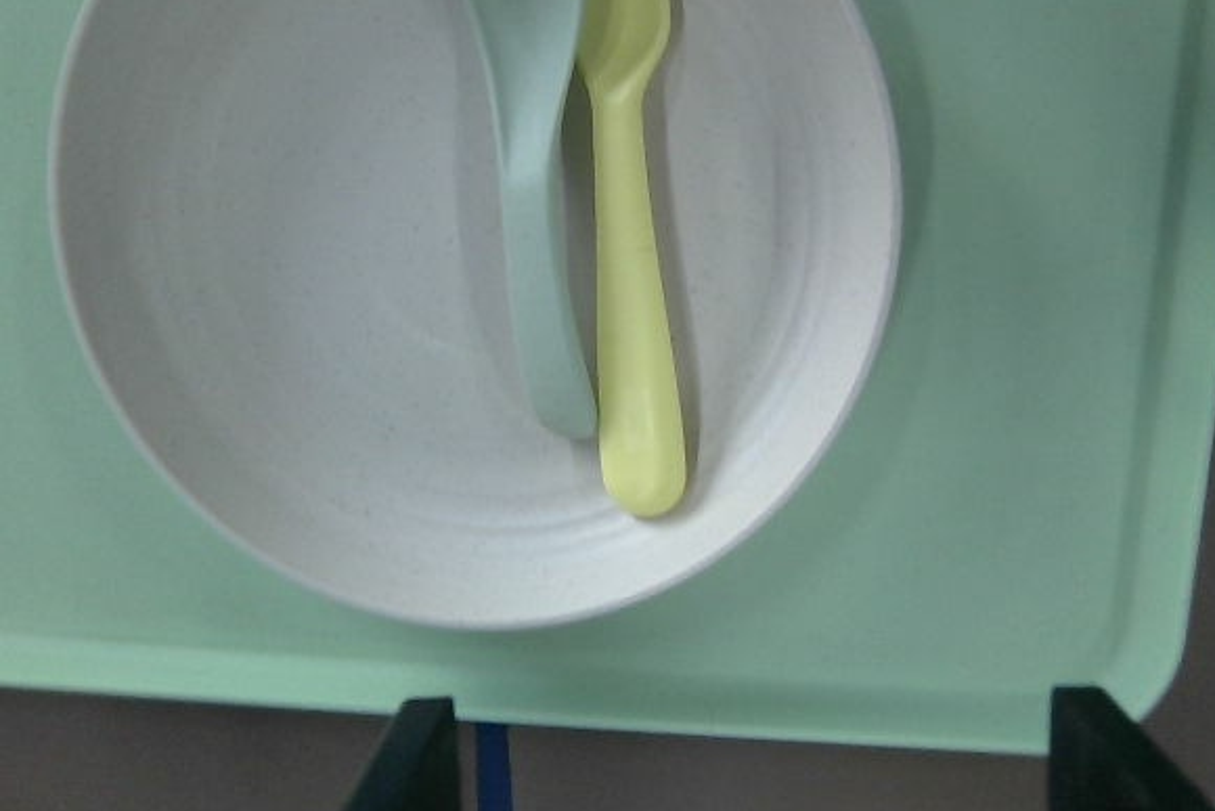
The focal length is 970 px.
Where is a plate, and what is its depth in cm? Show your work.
Location: (277, 202)
Edges: (57, 243), (897, 243)
Span in pixels = 897 − 57 = 840 px
Physical span ≈ 19.7 cm
Depth = focal length × physical span ÷ span in pixels = 970 × 19.7 ÷ 840 = 22.7 cm
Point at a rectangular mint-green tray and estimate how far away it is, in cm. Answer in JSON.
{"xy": [989, 543], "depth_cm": 26.2}
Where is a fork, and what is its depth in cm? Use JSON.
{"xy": [625, 15], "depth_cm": 23.4}
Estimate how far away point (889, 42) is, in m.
0.24
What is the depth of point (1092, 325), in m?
0.25
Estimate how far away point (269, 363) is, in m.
0.26
